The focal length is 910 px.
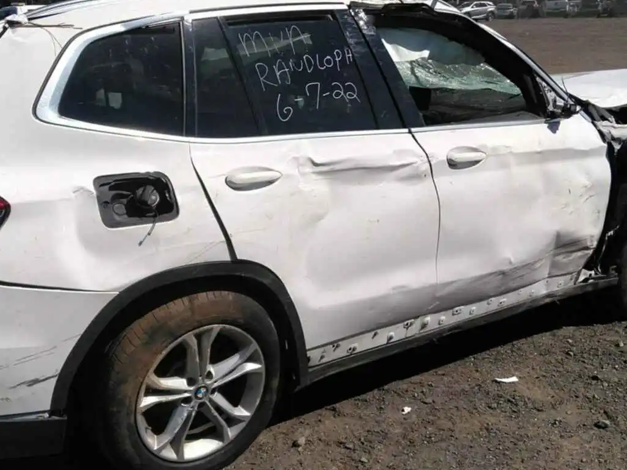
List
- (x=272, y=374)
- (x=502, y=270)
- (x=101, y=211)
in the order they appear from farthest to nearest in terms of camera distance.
(x=502, y=270) → (x=272, y=374) → (x=101, y=211)

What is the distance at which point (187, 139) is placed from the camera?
328 centimetres

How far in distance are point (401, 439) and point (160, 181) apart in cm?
159

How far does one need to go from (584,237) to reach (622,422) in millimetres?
1035

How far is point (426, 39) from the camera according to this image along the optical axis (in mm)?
4484

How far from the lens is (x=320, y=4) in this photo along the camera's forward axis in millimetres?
3844

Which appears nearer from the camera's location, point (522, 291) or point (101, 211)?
point (101, 211)

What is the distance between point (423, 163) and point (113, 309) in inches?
60.2

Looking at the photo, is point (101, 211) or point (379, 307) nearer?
point (101, 211)

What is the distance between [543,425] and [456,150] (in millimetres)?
1264

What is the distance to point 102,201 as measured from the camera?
9.87ft

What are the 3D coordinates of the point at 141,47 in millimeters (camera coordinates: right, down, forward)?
(-631, -689, 3311)

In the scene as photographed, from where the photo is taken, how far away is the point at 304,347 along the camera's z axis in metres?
3.63

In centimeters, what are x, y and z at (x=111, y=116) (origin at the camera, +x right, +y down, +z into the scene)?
(-71, -42, 316)

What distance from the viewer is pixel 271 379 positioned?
11.7 ft

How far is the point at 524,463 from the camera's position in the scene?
372cm

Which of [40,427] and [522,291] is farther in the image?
[522,291]

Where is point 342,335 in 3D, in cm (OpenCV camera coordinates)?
(12, 42, 376)

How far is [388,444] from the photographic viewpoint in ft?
12.7

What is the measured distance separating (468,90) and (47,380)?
2636 millimetres

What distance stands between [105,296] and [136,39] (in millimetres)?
971

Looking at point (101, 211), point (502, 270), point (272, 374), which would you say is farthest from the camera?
point (502, 270)

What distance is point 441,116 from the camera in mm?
4203
